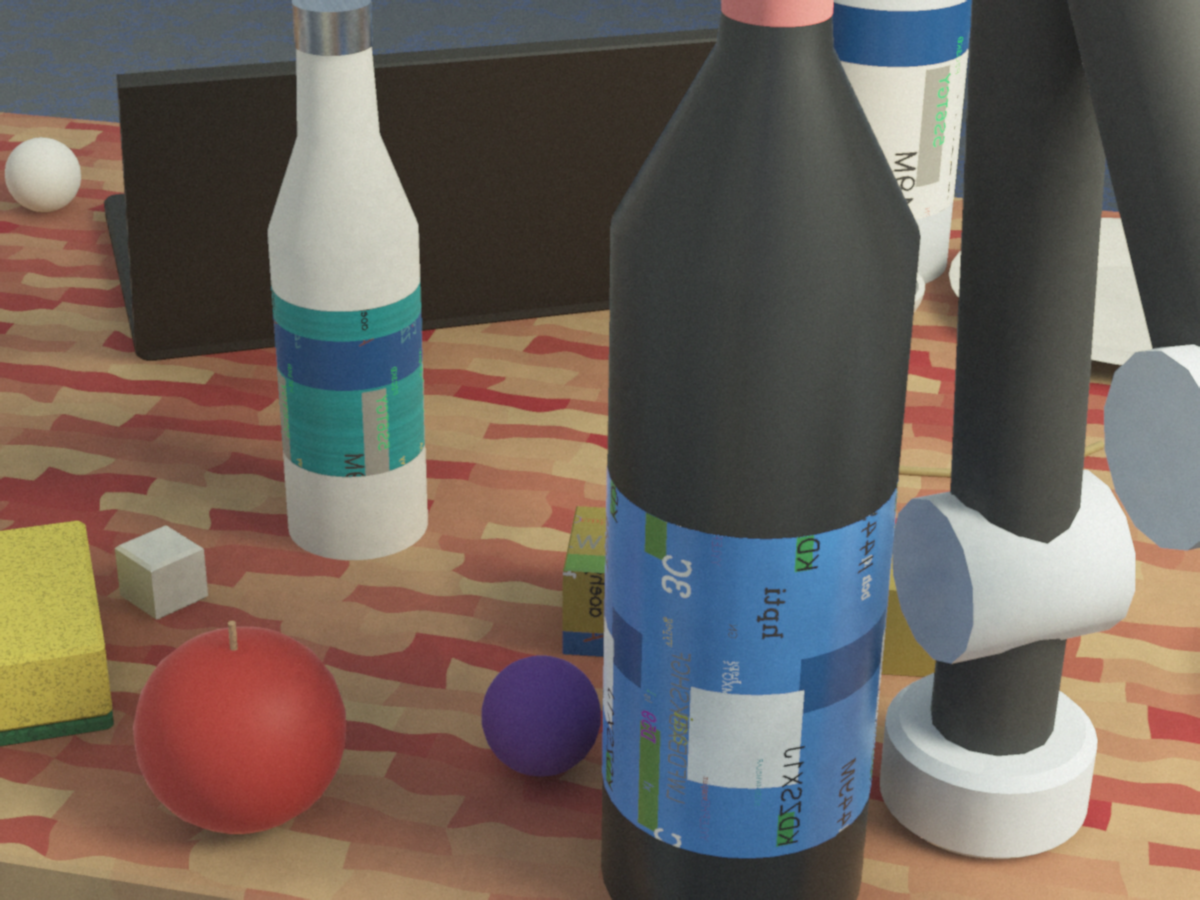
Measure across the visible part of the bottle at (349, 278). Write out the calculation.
Actual span ≈ 5.9 cm
Edges: (271, 282), (419, 276)
Apparent span = √((419 − 271)² + (282 − 276)²) = 148 px
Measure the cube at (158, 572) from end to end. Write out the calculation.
Actual span ≈ 3.7 cm
Edges: (120, 589), (203, 554)
Apparent span = √((203 − 120)² + (589 − 554)²) = 90 px
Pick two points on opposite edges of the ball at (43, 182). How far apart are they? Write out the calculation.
Actual span ≈ 4.2 cm
Edges: (43, 138), (43, 211)
Apparent span = 211 − 138 = 73 px
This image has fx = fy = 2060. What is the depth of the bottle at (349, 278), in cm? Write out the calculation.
Depth = focal length × actual span ÷ apparent span = 2060 × 5.9 ÷ 148 = 82.1 cm
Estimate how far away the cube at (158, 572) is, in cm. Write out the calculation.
Depth = focal length × actual span ÷ apparent span = 2060 × 3.7 ÷ 90 = 84.7 cm
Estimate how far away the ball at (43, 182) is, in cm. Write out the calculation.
Depth = focal length × actual span ÷ apparent span = 2060 × 4.2 ÷ 73 = 118.5 cm
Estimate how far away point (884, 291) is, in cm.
56.2
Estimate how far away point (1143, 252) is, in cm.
56.0
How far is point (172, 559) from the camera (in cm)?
82.1
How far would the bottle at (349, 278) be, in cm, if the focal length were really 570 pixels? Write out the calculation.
Depth = focal length × actual span ÷ apparent span = 570 × 5.9 ÷ 148 = 22.7 cm
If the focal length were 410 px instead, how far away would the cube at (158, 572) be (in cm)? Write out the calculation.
Depth = focal length × actual span ÷ apparent span = 410 × 3.7 ÷ 90 = 16.9 cm
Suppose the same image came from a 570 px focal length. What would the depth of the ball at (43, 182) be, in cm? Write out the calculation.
Depth = focal length × actual span ÷ apparent span = 570 × 4.2 ÷ 73 = 32.8 cm
